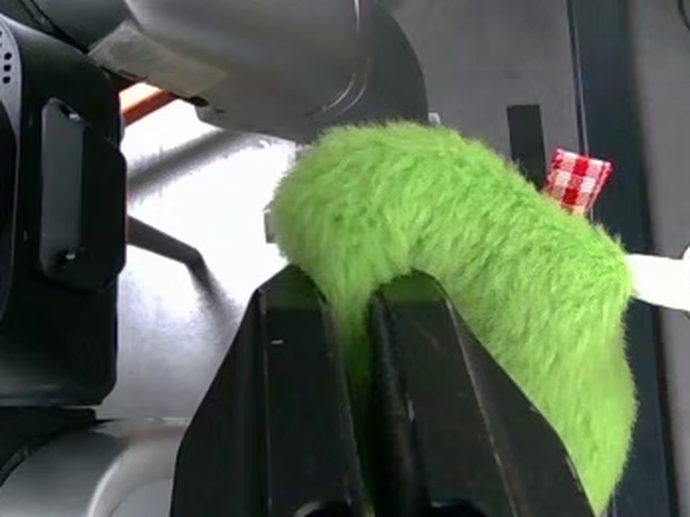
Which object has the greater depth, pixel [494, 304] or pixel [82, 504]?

Pixel [82, 504]

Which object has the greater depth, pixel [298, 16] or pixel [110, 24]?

Pixel [298, 16]

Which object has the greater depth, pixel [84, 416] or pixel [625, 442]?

Pixel [84, 416]

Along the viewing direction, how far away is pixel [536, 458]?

Approximately 7 cm

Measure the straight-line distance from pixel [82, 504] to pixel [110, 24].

Approximately 16 cm

